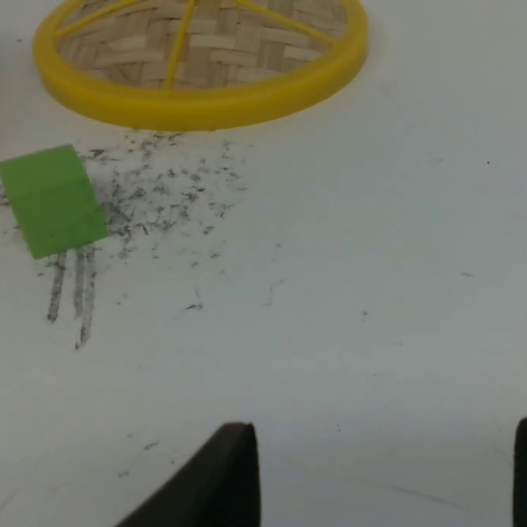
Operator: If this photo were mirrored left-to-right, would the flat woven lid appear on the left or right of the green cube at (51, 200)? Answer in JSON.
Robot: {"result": "left"}
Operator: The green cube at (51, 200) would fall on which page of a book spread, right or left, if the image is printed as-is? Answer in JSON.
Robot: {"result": "left"}
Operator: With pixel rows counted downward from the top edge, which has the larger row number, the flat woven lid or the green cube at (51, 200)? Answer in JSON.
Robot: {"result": "the green cube"}
